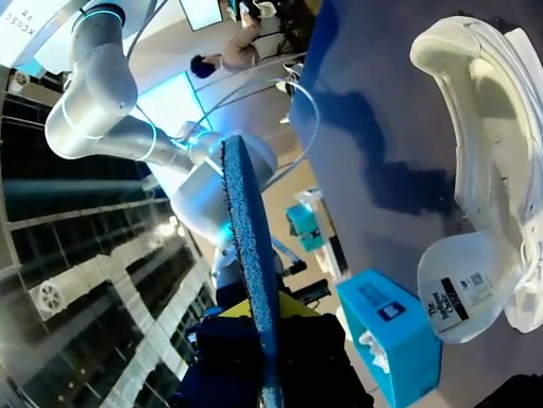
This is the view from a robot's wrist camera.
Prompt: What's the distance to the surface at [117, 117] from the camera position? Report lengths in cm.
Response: 27.8 cm

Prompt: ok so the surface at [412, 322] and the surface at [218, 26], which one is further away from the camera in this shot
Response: the surface at [218, 26]

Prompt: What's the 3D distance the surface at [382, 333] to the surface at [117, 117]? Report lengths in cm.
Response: 62.7 cm

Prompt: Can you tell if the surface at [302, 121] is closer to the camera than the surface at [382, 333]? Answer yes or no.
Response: no

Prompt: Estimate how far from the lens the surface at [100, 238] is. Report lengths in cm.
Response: 376.9 cm

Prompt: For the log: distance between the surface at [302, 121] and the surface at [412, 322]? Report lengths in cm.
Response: 72.6 cm

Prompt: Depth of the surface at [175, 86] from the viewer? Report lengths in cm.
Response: 145.0 cm

